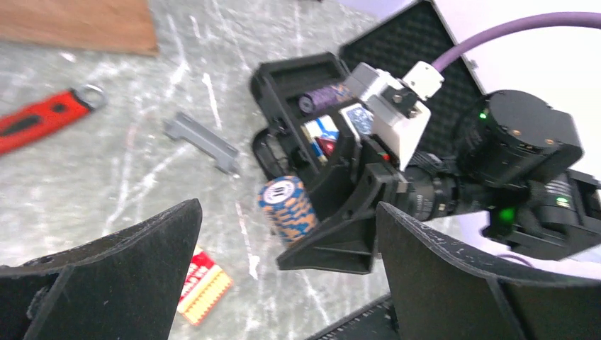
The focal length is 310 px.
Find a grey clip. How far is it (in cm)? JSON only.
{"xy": [184, 129], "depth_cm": 43.0}
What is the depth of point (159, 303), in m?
0.11
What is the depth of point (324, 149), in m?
0.49
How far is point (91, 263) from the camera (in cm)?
7.4
